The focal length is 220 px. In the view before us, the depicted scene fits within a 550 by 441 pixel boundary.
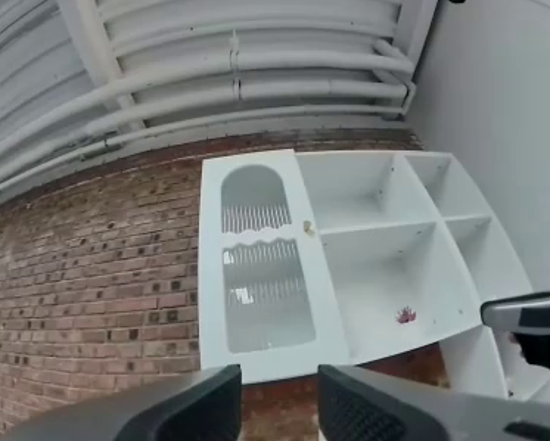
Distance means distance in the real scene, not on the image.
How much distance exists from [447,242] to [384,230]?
0.665 ft

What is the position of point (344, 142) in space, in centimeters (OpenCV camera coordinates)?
(41.6, -48.3, 131.7)

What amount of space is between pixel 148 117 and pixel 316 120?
99.8 centimetres

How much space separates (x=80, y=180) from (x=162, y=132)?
670mm

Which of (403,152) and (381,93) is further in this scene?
(381,93)

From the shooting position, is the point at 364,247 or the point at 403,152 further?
the point at 403,152

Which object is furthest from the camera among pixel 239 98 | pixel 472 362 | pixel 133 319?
pixel 239 98

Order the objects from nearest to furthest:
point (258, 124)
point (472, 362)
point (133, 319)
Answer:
point (472, 362) → point (133, 319) → point (258, 124)

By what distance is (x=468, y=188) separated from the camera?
0.73m

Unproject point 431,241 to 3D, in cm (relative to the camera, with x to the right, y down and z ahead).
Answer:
(49.6, 5.2, 62.2)

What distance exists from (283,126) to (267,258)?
3.658 feet

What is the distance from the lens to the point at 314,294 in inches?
17.92

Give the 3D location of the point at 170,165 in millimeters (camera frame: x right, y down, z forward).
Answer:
(-595, -323, 1221)

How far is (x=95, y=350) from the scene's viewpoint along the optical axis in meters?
0.65

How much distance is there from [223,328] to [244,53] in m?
1.19

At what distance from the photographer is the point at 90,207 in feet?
3.53

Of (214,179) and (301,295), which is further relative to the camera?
(214,179)

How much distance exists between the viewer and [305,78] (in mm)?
1181

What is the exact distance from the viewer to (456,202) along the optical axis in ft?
2.60

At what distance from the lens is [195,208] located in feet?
3.38

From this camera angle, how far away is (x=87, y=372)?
59.6cm

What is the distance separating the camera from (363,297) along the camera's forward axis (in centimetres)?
70.2

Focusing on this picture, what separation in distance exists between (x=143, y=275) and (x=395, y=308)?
0.99m
